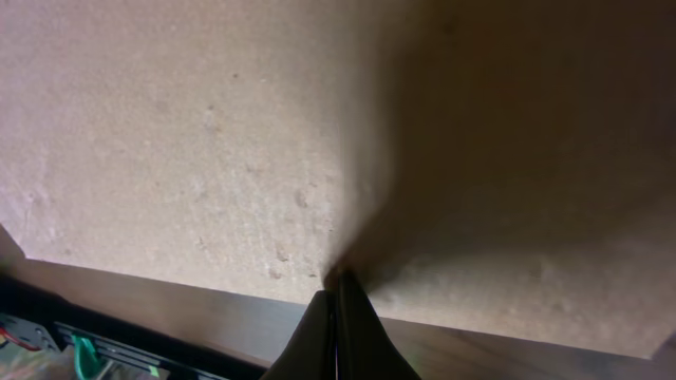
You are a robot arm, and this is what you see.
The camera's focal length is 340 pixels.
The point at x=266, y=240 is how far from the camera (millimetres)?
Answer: Approx. 91 mm.
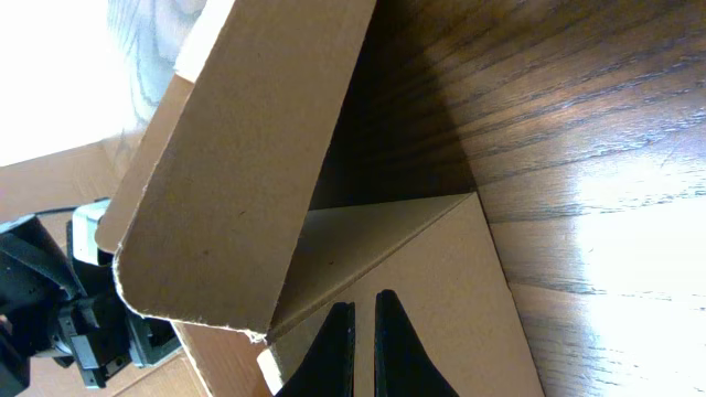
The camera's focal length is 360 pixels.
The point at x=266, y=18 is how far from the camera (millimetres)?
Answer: Approx. 99 mm.
